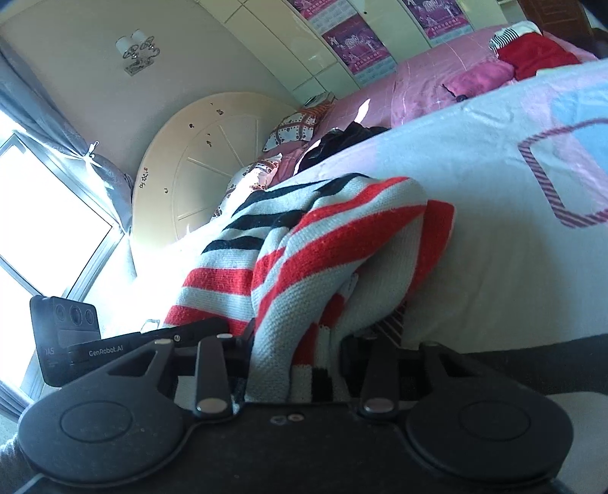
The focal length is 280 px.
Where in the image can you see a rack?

no rack in this image

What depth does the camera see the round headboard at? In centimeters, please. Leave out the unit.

154.0

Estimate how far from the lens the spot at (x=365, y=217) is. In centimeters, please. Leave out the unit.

10.8

